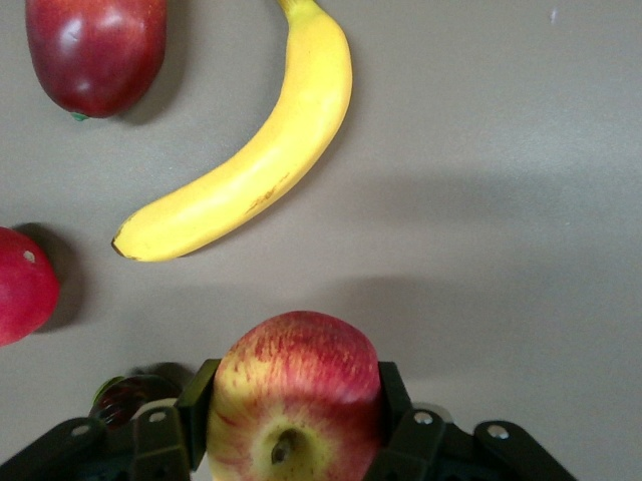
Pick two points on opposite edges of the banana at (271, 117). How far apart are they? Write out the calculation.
True size ≈ 16.2 cm
Edge pixels: (174, 258), (337, 23)
Size in the image = √((337 - 174)² + (258 - 23)²) = 286 px
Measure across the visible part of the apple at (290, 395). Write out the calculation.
True size ≈ 5.7 cm
Edge pixels: (213, 395), (381, 395)
Size in the image = 381 - 213 = 168 px
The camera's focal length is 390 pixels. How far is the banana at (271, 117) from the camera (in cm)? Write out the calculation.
Distance from the camera = focal length × true size / size in the image = 390 × 16.2 / 286 = 22.1 cm
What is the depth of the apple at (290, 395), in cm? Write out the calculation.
Distance from the camera = focal length × true size / size in the image = 390 × 5.7 / 168 = 13.2 cm
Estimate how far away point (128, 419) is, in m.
0.220
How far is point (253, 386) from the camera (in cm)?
12.5
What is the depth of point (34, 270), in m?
0.229
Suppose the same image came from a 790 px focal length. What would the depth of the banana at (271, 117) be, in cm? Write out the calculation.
Distance from the camera = focal length × true size / size in the image = 790 × 16.2 / 286 = 44.7 cm
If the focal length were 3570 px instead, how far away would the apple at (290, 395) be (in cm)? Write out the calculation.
Distance from the camera = focal length × true size / size in the image = 3570 × 5.7 / 168 = 121.1 cm
